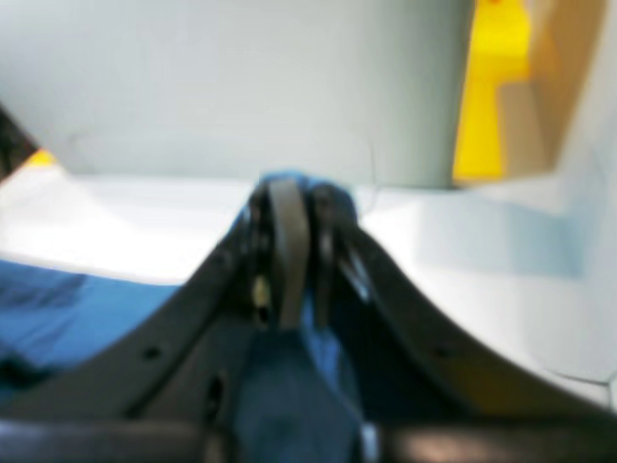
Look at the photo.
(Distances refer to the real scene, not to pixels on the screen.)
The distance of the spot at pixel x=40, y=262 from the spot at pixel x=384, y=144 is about 545 mm.
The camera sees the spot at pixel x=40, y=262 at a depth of 535 mm.
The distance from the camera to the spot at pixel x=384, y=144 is 462 mm.
